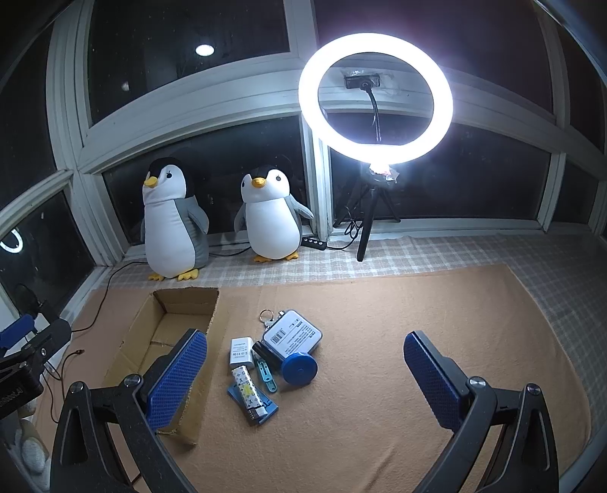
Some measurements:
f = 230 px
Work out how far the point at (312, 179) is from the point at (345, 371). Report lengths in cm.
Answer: Around 40.4 centimeters.
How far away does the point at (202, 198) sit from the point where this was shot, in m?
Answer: Around 0.584 meters.
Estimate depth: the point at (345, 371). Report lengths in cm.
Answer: Around 31.6 centimeters.
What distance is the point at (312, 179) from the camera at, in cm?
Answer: Around 51.2 centimeters.
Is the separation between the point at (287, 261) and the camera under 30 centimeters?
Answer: No.
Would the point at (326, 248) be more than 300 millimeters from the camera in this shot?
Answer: Yes.
